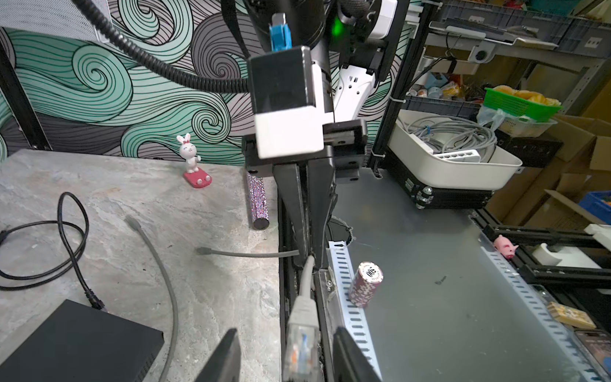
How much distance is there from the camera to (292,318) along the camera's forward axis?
10.7 centimetres

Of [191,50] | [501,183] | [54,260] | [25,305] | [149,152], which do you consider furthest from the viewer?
[149,152]

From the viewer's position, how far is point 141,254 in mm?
441

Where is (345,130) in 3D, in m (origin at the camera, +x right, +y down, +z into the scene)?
(0.030, -0.044, 0.198)

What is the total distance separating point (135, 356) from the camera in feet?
0.987

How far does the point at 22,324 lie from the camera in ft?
1.054

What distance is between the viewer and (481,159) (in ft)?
2.260

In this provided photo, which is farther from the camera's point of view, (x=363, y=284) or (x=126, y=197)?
(x=126, y=197)

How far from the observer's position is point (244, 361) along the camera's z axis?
0.342 metres

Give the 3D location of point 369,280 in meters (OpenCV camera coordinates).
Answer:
(0.098, 0.133, 0.399)

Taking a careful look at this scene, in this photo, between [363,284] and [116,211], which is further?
[116,211]

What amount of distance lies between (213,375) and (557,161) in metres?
2.347

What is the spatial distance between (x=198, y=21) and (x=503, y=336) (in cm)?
86.8

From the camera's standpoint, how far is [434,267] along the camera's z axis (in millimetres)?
541

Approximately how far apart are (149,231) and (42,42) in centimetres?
53.5

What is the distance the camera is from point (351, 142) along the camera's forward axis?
20.4cm

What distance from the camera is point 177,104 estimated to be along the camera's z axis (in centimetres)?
68.0

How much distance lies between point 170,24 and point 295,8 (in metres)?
0.586

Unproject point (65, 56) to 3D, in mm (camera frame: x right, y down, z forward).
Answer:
(-608, -320, 582)

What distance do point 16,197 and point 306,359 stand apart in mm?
753

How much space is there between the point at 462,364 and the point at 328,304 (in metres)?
0.214

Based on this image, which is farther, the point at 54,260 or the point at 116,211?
the point at 116,211

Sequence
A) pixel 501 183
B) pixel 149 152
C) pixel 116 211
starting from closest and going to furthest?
pixel 116 211, pixel 501 183, pixel 149 152
